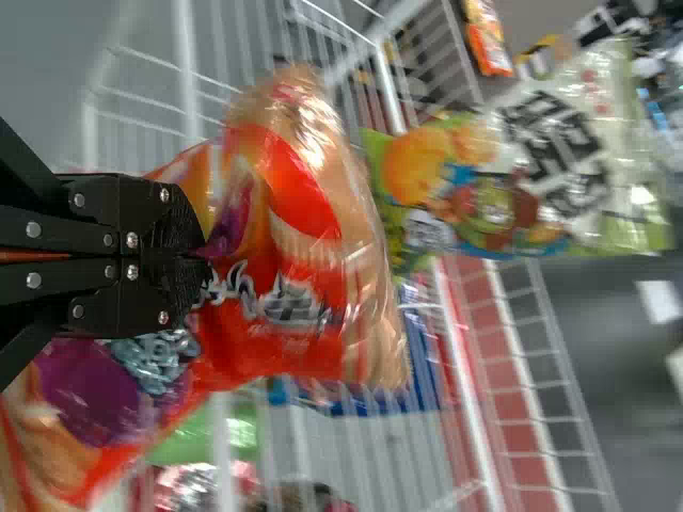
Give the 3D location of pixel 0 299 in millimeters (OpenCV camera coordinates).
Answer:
(-76, 10, 92)

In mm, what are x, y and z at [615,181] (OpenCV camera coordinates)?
(192, -51, 298)

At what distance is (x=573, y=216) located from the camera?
30.4cm

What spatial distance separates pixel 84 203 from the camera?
115 mm

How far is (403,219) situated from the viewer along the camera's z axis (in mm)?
345

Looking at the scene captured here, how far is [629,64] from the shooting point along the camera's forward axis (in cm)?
30.4

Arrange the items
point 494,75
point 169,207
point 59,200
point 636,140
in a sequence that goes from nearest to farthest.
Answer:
point 59,200 < point 169,207 < point 636,140 < point 494,75

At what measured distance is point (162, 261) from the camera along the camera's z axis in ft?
0.492

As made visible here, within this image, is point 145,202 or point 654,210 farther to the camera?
point 654,210

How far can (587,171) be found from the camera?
30.0 centimetres

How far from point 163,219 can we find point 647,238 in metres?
0.314

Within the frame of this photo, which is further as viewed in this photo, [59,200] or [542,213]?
[542,213]

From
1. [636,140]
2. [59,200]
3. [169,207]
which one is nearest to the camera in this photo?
[59,200]

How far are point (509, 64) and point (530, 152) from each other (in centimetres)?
132.8

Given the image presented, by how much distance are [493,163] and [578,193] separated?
0.064 m

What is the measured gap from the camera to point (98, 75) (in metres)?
0.485

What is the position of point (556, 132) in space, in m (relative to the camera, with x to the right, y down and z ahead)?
(0.155, -0.090, 0.309)

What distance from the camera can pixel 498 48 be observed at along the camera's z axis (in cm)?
142.3

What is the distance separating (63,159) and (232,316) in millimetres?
615

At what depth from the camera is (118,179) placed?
0.128 metres

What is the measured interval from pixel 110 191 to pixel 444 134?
0.278m

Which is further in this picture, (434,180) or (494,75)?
(494,75)

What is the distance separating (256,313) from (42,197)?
0.294 ft
